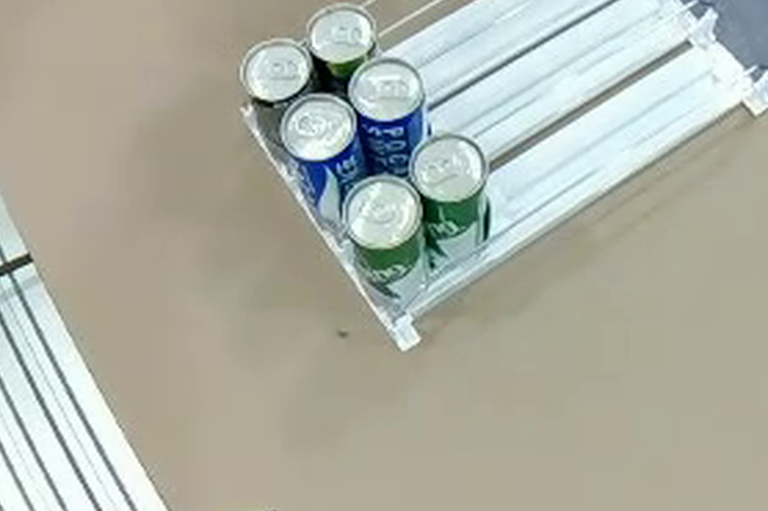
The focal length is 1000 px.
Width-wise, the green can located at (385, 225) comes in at 0.047 meters.
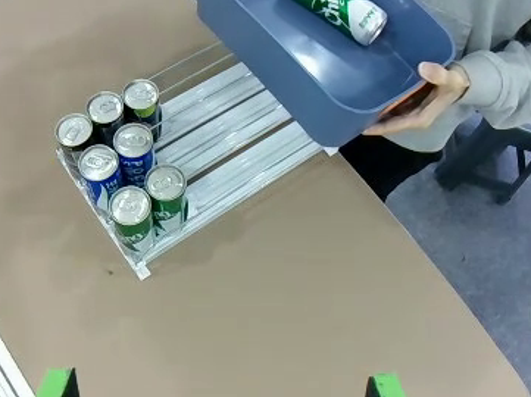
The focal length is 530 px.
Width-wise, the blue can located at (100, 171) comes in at 0.045 meters.
